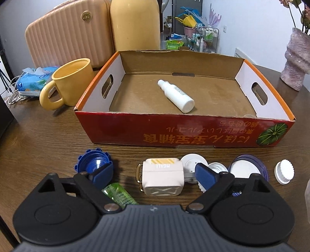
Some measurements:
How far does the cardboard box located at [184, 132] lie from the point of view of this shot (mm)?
177 millimetres.
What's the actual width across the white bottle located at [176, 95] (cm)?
2.8 centimetres.
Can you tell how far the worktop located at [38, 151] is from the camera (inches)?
8.2 inches.
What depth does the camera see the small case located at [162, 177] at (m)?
0.141 metres.
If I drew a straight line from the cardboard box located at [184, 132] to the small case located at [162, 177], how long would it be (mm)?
64 millimetres.
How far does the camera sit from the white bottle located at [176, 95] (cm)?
25.0 centimetres.
